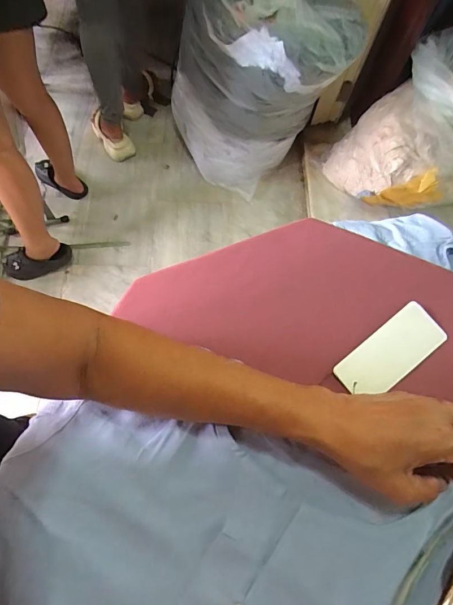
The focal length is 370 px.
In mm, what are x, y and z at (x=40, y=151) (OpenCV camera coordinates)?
(-683, -552, 1282)

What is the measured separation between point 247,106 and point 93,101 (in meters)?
0.758

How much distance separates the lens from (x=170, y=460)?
0.331 meters

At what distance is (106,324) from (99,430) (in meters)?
0.103

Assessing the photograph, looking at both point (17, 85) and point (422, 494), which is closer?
point (422, 494)

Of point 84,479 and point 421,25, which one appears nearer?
point 84,479

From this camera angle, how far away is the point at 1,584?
11.56 inches

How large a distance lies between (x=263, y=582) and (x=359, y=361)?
201 mm

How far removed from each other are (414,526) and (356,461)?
85 mm

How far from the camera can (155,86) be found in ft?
5.109

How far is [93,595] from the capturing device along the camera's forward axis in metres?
0.292

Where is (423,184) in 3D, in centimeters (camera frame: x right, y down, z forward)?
(63.1, -38.1, 119.3)

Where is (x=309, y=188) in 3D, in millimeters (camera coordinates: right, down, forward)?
(337, -470, 1495)

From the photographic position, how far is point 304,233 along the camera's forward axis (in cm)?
42.3

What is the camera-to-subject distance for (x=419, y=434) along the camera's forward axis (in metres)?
0.290

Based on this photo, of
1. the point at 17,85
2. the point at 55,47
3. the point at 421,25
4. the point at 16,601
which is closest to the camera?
the point at 16,601

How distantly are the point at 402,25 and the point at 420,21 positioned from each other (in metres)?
0.064

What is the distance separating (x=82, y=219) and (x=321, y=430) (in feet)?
4.245

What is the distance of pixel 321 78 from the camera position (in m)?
1.084

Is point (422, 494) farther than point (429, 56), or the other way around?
point (429, 56)

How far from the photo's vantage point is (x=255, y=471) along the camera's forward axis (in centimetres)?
33.0

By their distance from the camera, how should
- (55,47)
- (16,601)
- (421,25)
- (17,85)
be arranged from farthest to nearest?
(55,47) > (421,25) > (17,85) > (16,601)

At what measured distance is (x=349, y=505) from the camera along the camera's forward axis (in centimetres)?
32.4
